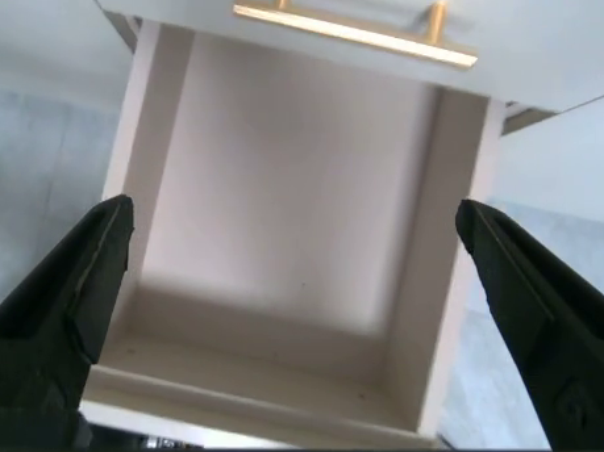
Measure how far the spot at pixel (x=350, y=326) and the spot at pixel (x=516, y=97) are from each other.
A. 31.7 centimetres B. 48.1 centimetres
A
Of the spot at pixel (x=350, y=326) and the spot at pixel (x=36, y=105), which has the smaller depth?
A. the spot at pixel (x=350, y=326) B. the spot at pixel (x=36, y=105)
A
If I'm looking through this camera, how far away is the spot at pixel (x=516, y=97)?
A. 38.5 centimetres B. 68.6 centimetres
A
Which sits closer to the camera, the spot at pixel (x=265, y=425) or the spot at pixel (x=315, y=347), in this frame?
A. the spot at pixel (x=315, y=347) B. the spot at pixel (x=265, y=425)
B
Compute the depth of the spot at pixel (x=412, y=104) in camera coordinates.
A. 27.8 centimetres B. 53.8 centimetres C. 104.4 centimetres D. 202.4 centimetres
B
What distance is the spot at pixel (x=162, y=217) from the camera at?
A. 106.3 centimetres B. 51.6 centimetres C. 12.2 centimetres D. 25.1 centimetres
B
Can you estimate how far the spot at pixel (x=412, y=104) is from the spot at pixel (x=315, y=347)?
A. 13.5 centimetres B. 8.7 centimetres C. 21.0 centimetres D. 32.7 centimetres
D
